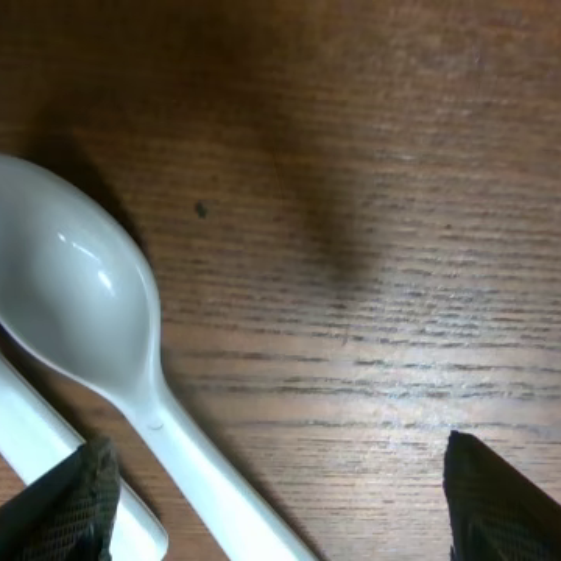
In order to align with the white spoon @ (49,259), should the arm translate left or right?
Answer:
left
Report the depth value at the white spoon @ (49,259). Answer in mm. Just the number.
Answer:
99
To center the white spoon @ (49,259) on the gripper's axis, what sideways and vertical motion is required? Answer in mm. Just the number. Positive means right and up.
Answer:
[-43, 33]
